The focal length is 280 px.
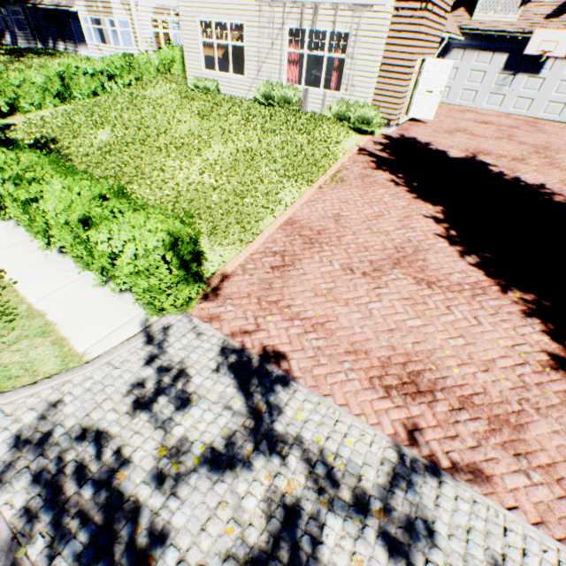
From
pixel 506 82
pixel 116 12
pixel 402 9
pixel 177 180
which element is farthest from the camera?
pixel 116 12

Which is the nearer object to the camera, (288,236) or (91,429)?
(91,429)

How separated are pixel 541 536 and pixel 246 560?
333cm

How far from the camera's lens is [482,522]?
10.7 ft

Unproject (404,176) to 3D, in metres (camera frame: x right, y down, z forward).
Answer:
(3.95, -3.46, 9.19)

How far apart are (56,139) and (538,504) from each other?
53.3 ft

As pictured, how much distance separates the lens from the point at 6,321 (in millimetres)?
4754

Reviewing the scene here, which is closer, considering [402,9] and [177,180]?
[177,180]

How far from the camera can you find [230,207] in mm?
7809

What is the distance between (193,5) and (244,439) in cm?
1807

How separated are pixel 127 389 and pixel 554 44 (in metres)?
22.9

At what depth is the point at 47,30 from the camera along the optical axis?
2517 cm

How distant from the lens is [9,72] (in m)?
12.5

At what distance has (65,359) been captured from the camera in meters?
4.34

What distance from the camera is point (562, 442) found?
3893 mm

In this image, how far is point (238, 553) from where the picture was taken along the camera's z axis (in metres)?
2.89

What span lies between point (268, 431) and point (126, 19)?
89.8 feet

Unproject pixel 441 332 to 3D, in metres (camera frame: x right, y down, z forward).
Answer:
(2.86, 0.90, 5.10)

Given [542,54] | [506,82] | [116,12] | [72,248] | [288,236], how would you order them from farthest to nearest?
[116,12] > [506,82] > [542,54] > [288,236] > [72,248]

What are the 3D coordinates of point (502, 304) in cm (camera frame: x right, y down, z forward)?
(432, 43, 556)

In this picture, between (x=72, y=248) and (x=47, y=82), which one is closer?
(x=72, y=248)

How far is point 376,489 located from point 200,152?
10.6 m

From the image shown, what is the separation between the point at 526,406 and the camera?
4.22 meters
